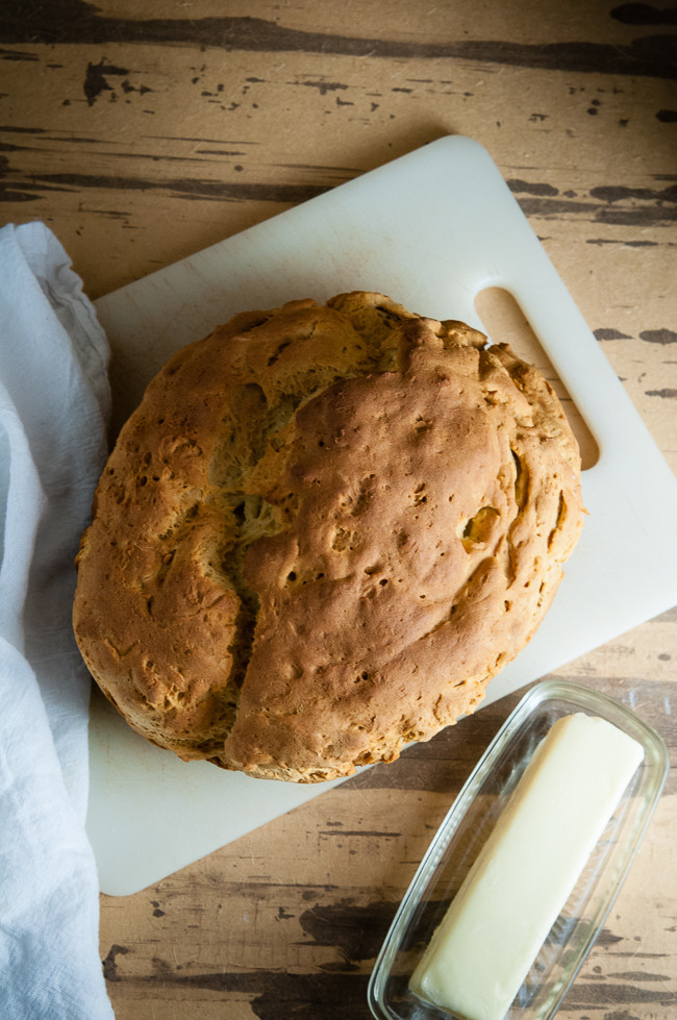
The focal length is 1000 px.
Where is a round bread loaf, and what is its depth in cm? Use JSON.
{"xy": [324, 538], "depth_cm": 32.9}
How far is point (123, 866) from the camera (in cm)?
41.9
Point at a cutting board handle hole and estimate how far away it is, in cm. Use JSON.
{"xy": [533, 353], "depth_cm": 44.1}
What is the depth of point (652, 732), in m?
0.421
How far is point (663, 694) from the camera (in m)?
0.438
